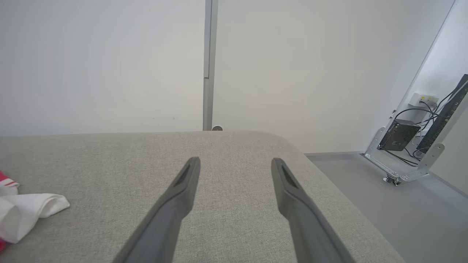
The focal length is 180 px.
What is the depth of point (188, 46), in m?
0.521
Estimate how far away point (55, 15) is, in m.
0.410
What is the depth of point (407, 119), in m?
1.265
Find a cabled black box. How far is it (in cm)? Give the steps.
Position in the image: (398, 135)
Endpoints: (389, 150), (410, 120)
Span in pixels = √((410 - 389)² + (150 - 120)²) = 37 px
Physical span ≈ 23.9 cm
Distance = focal length · physical span / span in pixels = 180 · 23.9 / 37 = 116.3 cm
